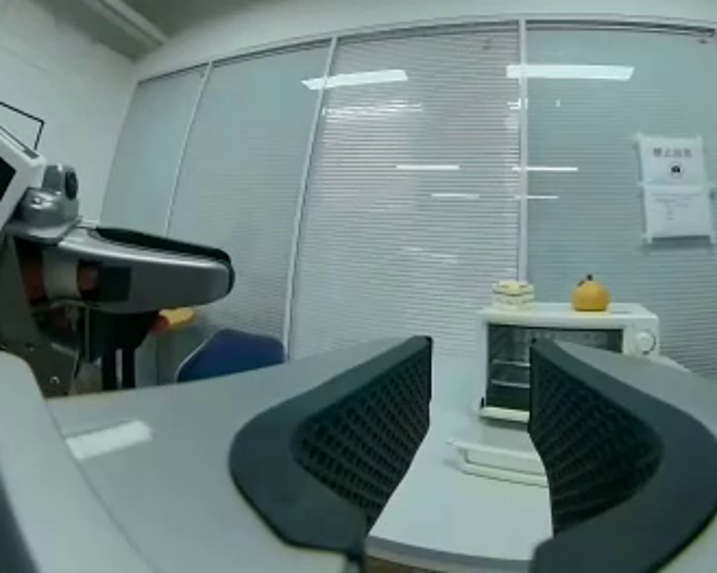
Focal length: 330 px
Comparing the surface at <271, 123> and the surface at <709, 271>, the more distant object is the surface at <271, 123>.
The surface at <184, 99> appears at a camera distance of 7.2 feet.
The distance from the surface at <709, 271> to the surface at <284, 192> is 6.7 feet.
The surface at <284, 192> is farther from the camera than the surface at <637, 255> by 2.4 feet.
